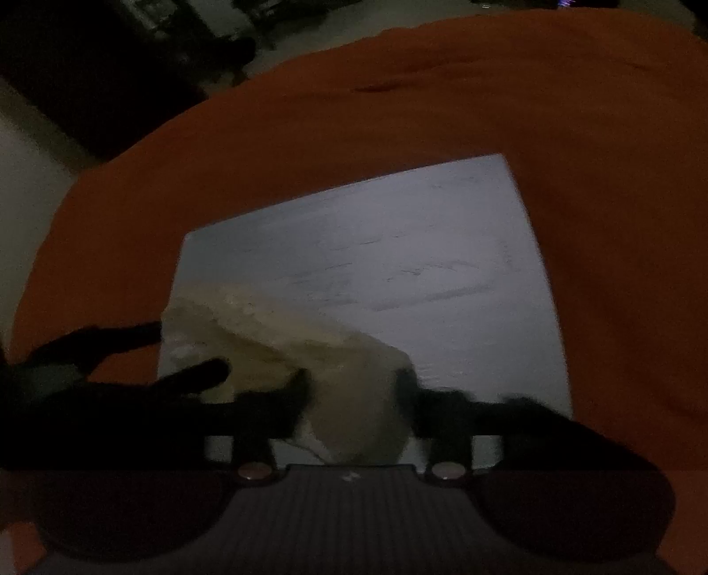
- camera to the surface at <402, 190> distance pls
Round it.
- The depth of the surface at <402, 190> is 30 centimetres.
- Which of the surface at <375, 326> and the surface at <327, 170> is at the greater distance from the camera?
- Of the two, the surface at <375, 326> and the surface at <327, 170>, the farther is the surface at <327, 170>.
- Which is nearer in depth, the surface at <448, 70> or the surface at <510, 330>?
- Comparing how far the surface at <448, 70> and the surface at <510, 330> are from the camera, the nearer is the surface at <510, 330>.
